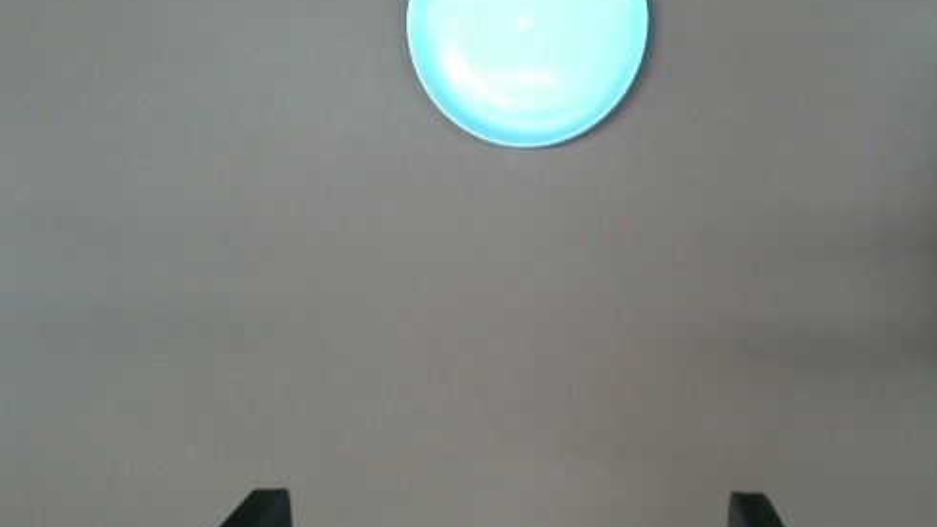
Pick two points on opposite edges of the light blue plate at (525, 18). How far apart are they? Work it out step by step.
Real size ≈ 18.5 cm
Opposite edges: (407, 21), (647, 21)
Apparent size = 647 - 407 = 240 px
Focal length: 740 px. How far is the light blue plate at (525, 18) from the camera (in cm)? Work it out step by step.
Distance = focal length * real size / apparent size = 740 * 18.5 / 240 = 57.0 cm
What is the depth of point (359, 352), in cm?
63.6
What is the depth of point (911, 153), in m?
0.555
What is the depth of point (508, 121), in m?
0.581
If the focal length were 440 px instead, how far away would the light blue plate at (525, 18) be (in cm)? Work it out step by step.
Distance = focal length * real size / apparent size = 440 * 18.5 / 240 = 33.9 cm
